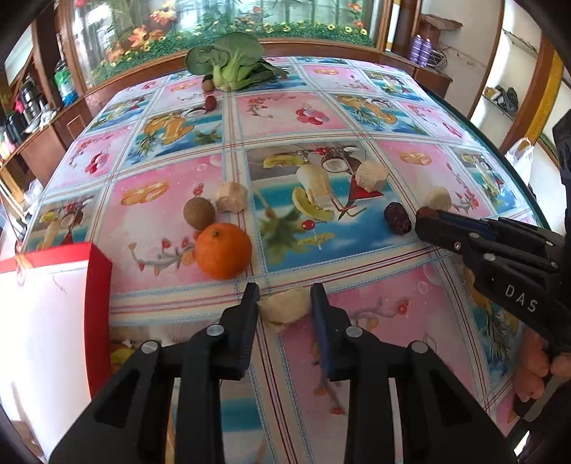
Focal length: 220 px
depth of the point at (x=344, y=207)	7 in.
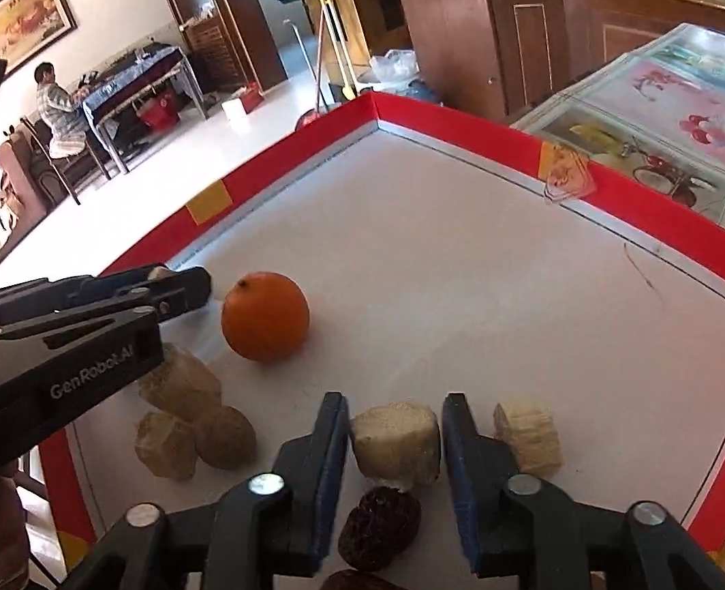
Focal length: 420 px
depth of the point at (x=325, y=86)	84 in.
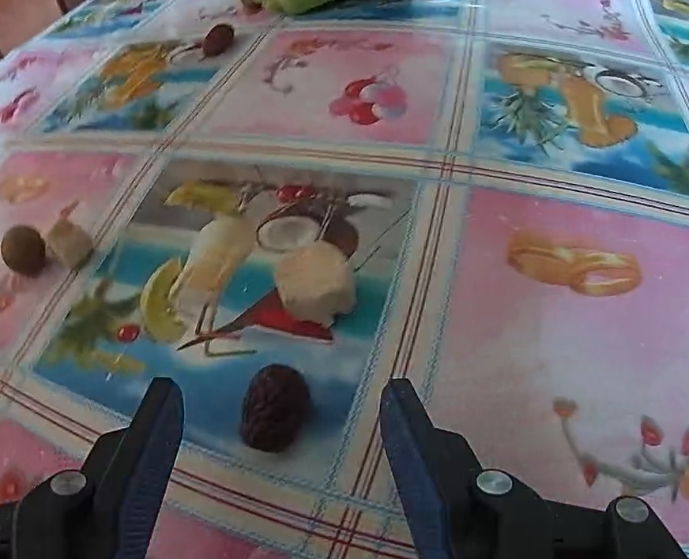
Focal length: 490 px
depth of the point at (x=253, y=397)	5 in.
